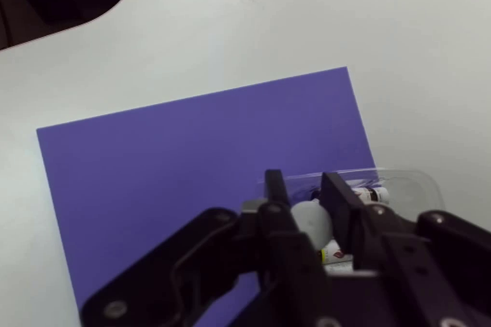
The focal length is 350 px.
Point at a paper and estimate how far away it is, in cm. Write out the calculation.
Location: (172, 163)
Edge pixels: (57, 218), (368, 145)
Size in the image = sqrt((368 - 57)**2 + (218 - 145)**2) = 319 px
Real size ~ 32.9 cm
Distance from the camera = focal length * real size / size in the image = 350 * 32.9 / 319 = 36.1 cm
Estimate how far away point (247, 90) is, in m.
0.38
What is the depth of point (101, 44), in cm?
34.7
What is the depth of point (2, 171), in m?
0.32
